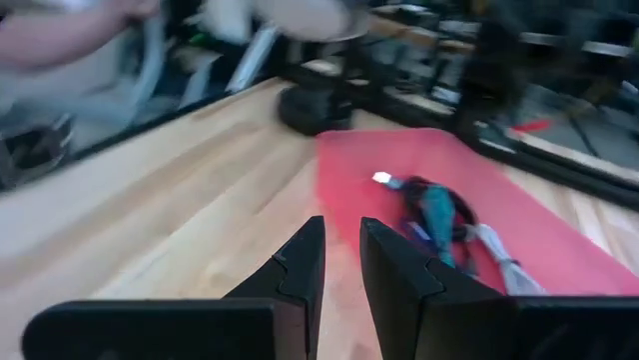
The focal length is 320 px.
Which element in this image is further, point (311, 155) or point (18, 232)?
point (311, 155)

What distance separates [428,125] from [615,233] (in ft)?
0.95

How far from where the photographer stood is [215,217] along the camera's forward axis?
0.31m

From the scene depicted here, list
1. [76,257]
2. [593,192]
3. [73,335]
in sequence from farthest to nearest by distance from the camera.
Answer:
[593,192]
[76,257]
[73,335]

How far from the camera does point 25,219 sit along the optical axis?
0.26 m

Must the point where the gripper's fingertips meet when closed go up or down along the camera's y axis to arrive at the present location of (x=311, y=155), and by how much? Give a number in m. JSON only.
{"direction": "up", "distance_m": 0.050}

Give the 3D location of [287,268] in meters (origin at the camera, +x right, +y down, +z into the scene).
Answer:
(-0.006, 0.019, 0.070)

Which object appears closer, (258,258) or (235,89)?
(258,258)

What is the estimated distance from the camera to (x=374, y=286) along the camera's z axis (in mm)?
90

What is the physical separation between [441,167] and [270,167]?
0.716 ft

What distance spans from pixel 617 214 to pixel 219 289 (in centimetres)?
55.9

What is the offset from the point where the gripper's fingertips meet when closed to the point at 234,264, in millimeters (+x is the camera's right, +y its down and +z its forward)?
(-79, 52, 161)

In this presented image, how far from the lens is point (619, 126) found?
3.41 meters

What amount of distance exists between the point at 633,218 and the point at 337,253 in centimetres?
46.8

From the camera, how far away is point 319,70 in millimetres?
659

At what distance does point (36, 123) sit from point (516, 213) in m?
0.46

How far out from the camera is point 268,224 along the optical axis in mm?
316

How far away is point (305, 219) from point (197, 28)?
1.853 feet

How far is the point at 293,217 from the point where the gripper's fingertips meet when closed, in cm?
22.5

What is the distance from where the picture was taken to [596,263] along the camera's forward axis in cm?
27.8

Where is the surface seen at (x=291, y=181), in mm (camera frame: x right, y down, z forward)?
(-30, 3, 377)

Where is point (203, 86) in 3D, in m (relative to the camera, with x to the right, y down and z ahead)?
(-0.445, -0.362, 1.273)

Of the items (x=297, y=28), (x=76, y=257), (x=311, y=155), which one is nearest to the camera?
(x=76, y=257)

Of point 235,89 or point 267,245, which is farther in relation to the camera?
point 235,89

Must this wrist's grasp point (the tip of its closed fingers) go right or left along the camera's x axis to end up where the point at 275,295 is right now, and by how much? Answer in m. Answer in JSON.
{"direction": "left", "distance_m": 0.018}

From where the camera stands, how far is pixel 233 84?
0.56 m

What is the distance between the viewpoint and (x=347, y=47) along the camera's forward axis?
18.26 inches
